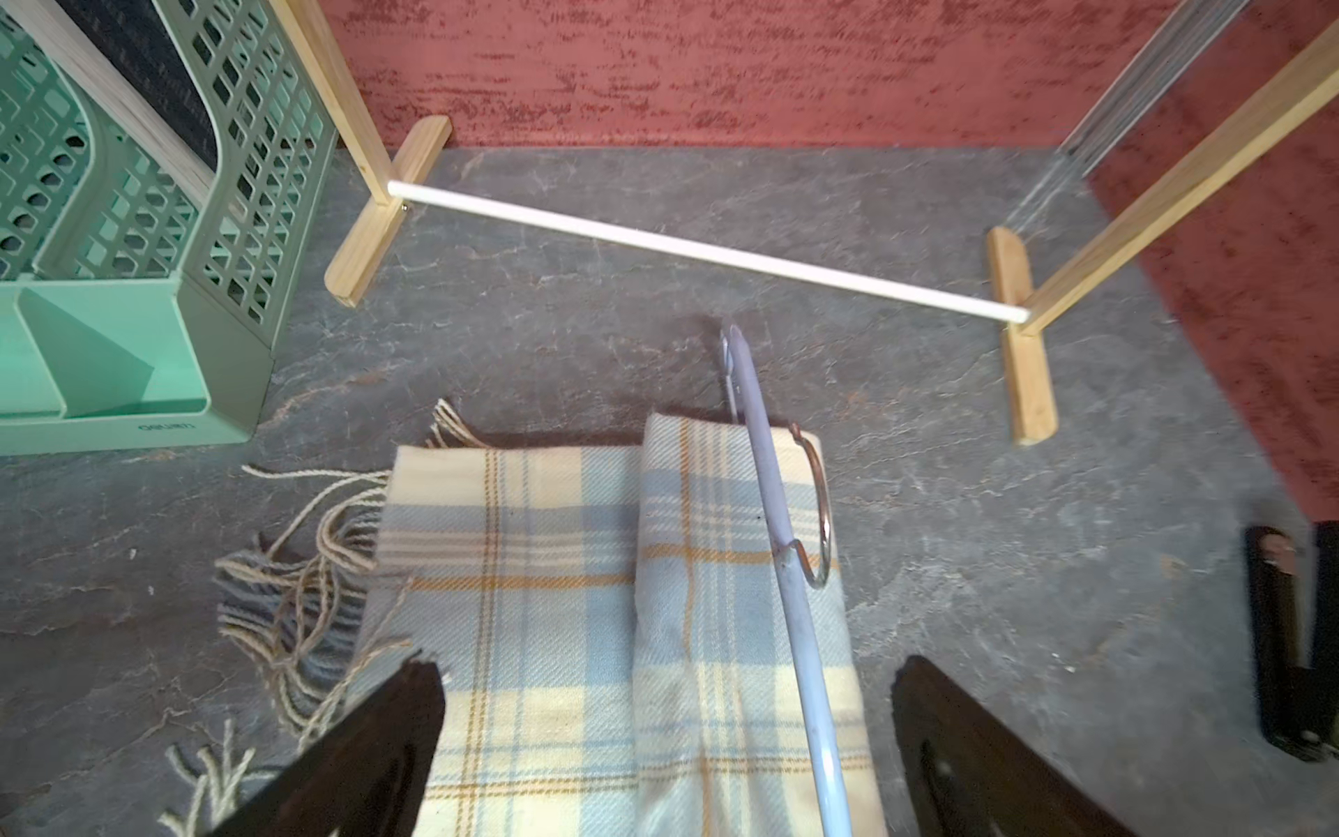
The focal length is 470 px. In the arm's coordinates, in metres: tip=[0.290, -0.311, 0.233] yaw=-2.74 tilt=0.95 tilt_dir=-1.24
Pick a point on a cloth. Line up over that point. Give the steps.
Cloth: at (574, 573)
Going straight down, the gripper lands at: (633, 674)
Offset right in the picture ≈ -0.040 m
Offset up in the picture ≈ 0.055 m
Picture right, in the arm's axes = (cos(yaw), sin(yaw)) = (cos(-2.74), sin(-2.74)) = (-0.920, -0.391)
Picture up, in the arm's axes = (-sin(yaw), cos(yaw)) = (0.391, -0.920)
Move = offset right * picture right + offset up * picture up = -0.040 * (-0.920, -0.391) + 0.055 * (0.391, -0.920) = (0.058, -0.035) m
Goal = tip + move = (0.290, -0.311) + (0.058, -0.035) = (0.348, -0.346) m
Distance to move = sqrt(0.058^2 + (-0.035)^2) = 0.068 m
Already lined up (within 0.02 m)? 0.068 >= 0.02, so no
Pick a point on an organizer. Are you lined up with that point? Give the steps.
Organizer: at (146, 286)
Going straight down, the gripper lands at: (633, 674)
Offset right in the picture ≈ -0.304 m
Offset up in the picture ≈ 0.198 m
Picture right, in the arm's axes = (cos(yaw), sin(yaw)) = (cos(-2.74), sin(-2.74)) = (-0.920, -0.391)
Picture up, in the arm's axes = (-sin(yaw), cos(yaw)) = (0.391, -0.920)
Move = offset right * picture right + offset up * picture up = -0.304 * (-0.920, -0.391) + 0.198 * (0.391, -0.920) = (0.357, -0.063) m
Goal = tip + move = (0.290, -0.311) + (0.357, -0.063) = (0.647, -0.374) m
Distance to move = sqrt(0.357^2 + (-0.063)^2) = 0.363 m
Lined up (within 0.02 m)? 0.363 >= 0.02, so no
